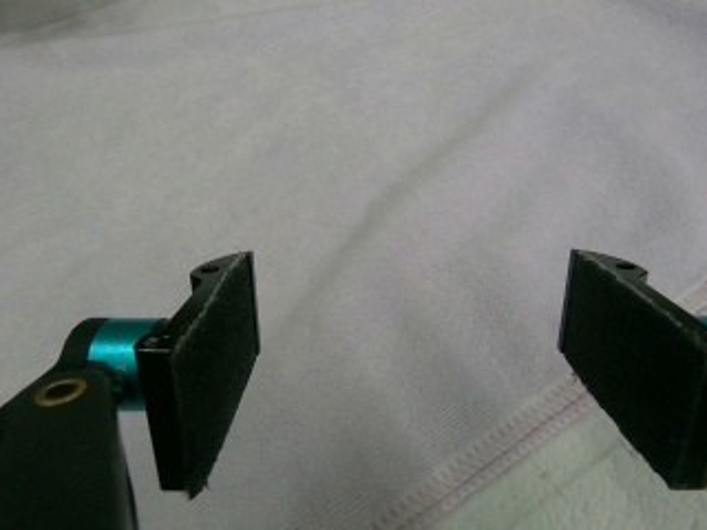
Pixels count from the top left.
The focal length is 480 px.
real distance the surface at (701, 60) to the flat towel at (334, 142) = 184 millimetres.
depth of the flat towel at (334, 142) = 216 millimetres.
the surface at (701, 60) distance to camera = 230 millimetres.
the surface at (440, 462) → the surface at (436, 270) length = 66 millimetres.
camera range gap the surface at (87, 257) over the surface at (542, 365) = 41 millimetres.
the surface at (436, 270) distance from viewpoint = 172 millimetres.
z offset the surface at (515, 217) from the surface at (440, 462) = 50 millimetres.
